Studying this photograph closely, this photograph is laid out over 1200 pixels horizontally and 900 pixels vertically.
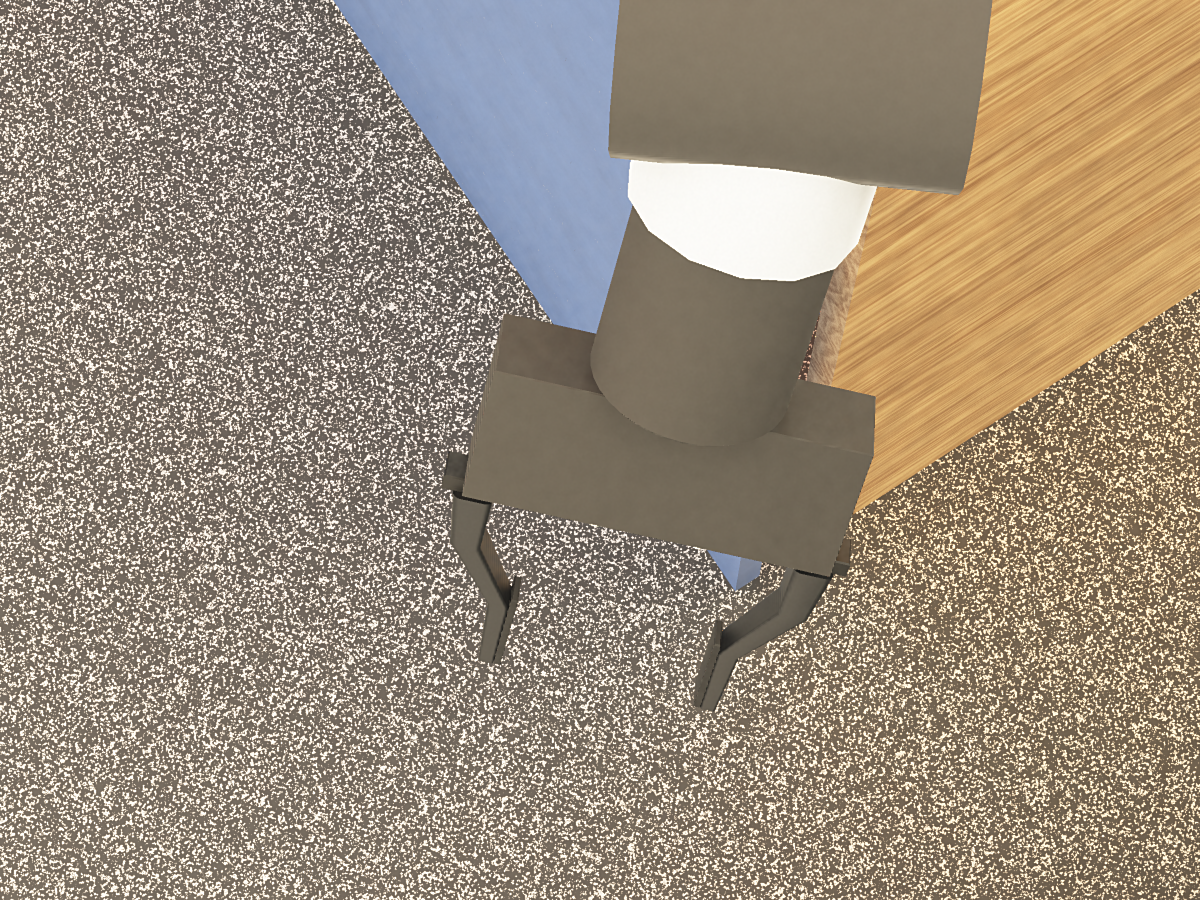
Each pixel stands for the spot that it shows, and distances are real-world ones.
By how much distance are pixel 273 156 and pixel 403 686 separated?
1.289ft

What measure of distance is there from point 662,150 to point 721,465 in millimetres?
141

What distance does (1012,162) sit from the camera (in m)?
1.73

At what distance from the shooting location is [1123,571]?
2.41 metres

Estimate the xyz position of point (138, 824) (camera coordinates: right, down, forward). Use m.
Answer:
(-0.313, 0.254, 2.374)

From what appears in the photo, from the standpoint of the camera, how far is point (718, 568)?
7.914ft

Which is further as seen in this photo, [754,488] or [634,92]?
[754,488]

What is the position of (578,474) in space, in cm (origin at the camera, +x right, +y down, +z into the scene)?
(-0.7, 0.8, 110.6)

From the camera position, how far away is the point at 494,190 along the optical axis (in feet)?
7.67

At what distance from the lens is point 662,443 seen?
1094 millimetres

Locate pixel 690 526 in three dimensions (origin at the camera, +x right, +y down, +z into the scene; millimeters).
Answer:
(29, 24, 1116)

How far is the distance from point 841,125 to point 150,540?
1.50 m

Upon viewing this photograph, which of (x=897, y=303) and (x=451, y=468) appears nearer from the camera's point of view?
(x=451, y=468)

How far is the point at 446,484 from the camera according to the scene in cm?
112.4

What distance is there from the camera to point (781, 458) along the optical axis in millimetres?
1094

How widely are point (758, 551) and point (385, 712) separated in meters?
1.29

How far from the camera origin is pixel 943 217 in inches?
68.60

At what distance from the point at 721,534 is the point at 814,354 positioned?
83.9 cm

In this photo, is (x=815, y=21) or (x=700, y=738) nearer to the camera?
(x=815, y=21)

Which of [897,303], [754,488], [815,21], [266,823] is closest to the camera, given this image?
[815,21]

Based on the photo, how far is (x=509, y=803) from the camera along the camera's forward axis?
2376 mm

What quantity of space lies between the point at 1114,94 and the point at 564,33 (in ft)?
0.93

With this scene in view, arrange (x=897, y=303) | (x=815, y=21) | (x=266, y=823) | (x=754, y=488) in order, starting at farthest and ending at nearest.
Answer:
(x=266, y=823)
(x=897, y=303)
(x=754, y=488)
(x=815, y=21)
